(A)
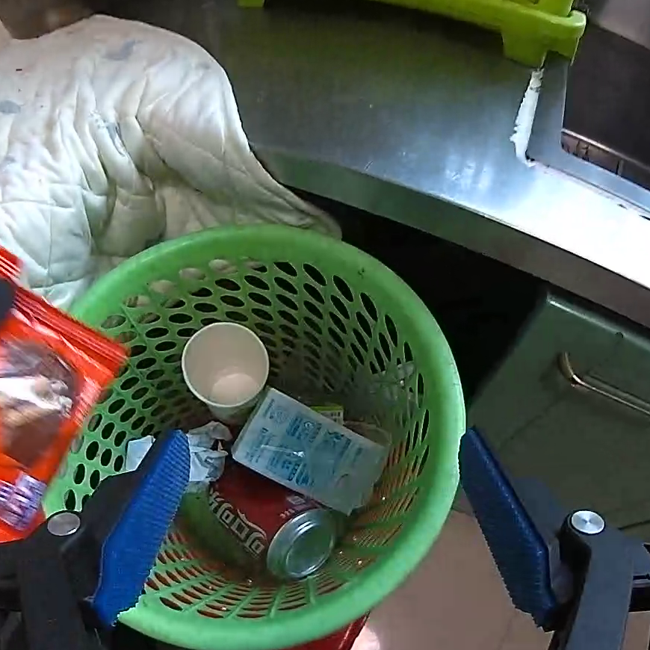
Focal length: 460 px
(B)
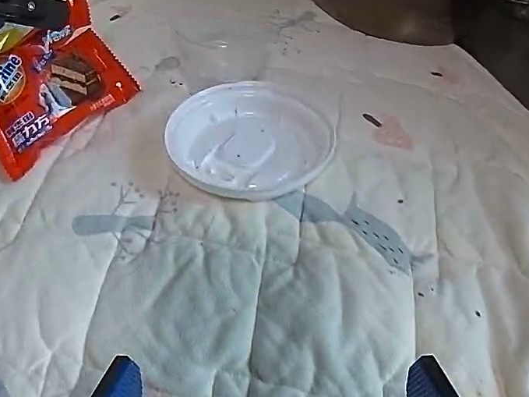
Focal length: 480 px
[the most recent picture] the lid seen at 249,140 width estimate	10 cm
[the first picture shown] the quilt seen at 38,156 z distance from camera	27 cm
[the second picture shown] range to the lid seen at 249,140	28 cm
